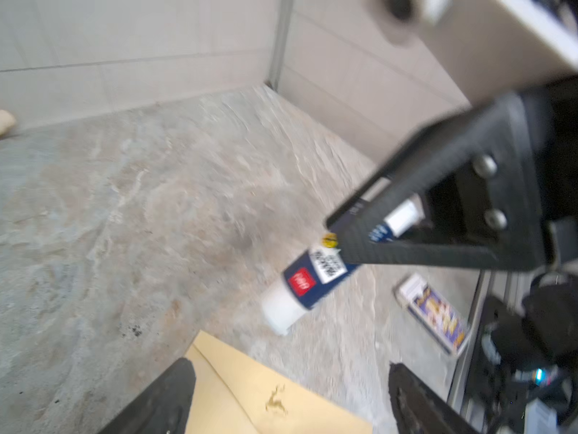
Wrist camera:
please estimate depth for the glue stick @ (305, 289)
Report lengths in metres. Roughly 0.120m.
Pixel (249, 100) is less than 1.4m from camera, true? Yep.
